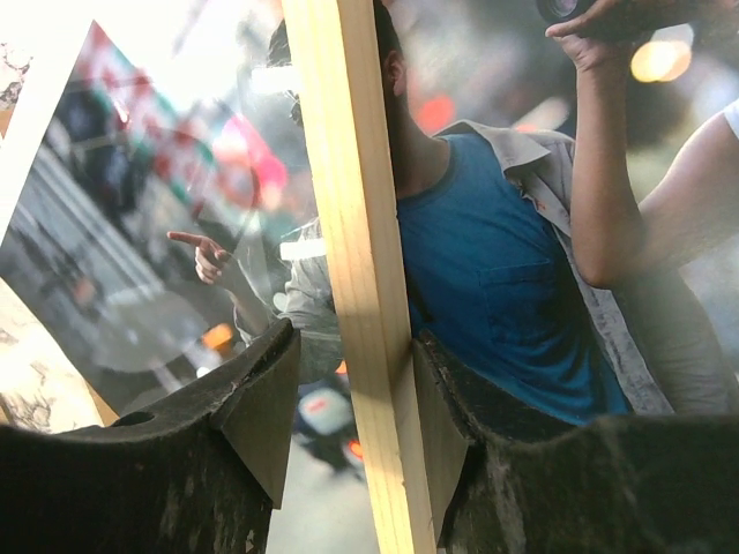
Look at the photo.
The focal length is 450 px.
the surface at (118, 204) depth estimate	7.2 in
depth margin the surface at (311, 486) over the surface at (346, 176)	3.5 in
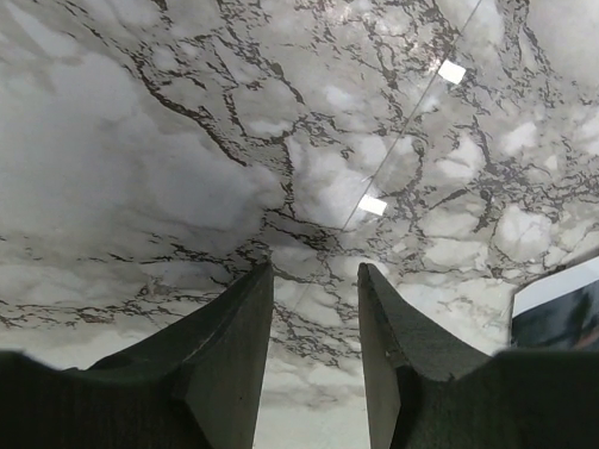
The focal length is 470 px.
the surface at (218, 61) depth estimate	4.4 in
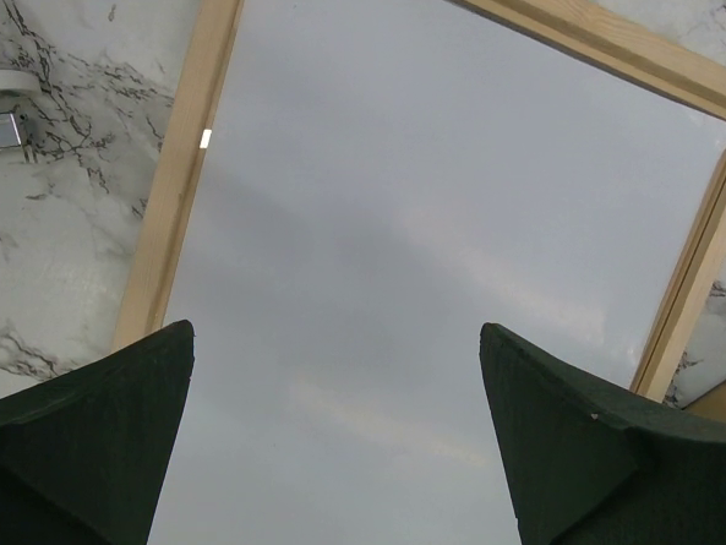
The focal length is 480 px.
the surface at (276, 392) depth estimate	11.3 in
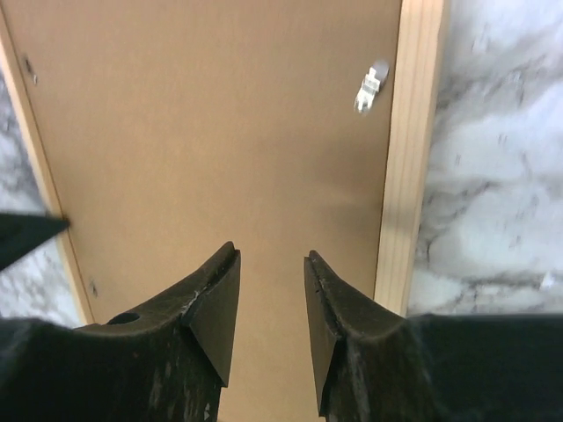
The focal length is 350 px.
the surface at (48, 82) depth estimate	11.4 in
